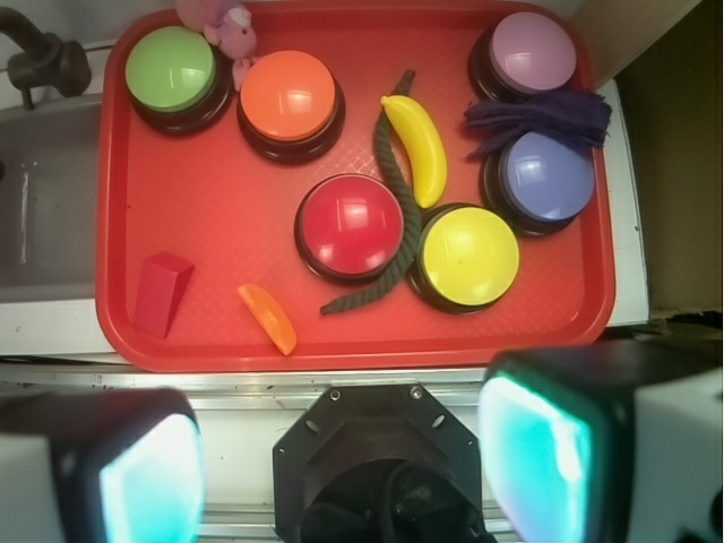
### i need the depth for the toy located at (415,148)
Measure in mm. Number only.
282

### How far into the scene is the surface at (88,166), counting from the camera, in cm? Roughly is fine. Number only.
32

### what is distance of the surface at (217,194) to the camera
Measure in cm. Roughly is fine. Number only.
30

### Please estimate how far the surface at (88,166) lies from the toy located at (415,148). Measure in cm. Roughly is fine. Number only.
28

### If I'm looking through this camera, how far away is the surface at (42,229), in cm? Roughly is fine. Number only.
31

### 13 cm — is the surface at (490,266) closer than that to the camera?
No.

